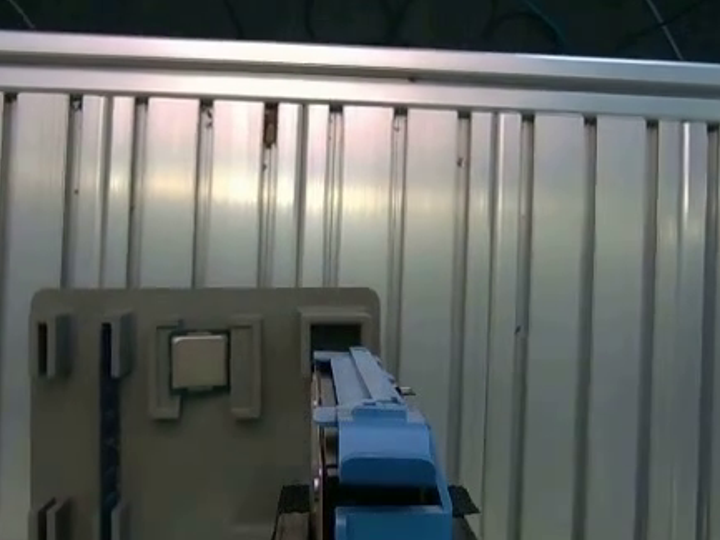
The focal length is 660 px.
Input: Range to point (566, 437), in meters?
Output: 0.415
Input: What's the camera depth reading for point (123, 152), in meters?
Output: 0.395
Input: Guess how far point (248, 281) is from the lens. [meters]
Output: 0.399
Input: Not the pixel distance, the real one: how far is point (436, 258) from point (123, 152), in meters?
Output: 0.203
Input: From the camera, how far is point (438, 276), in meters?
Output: 0.410
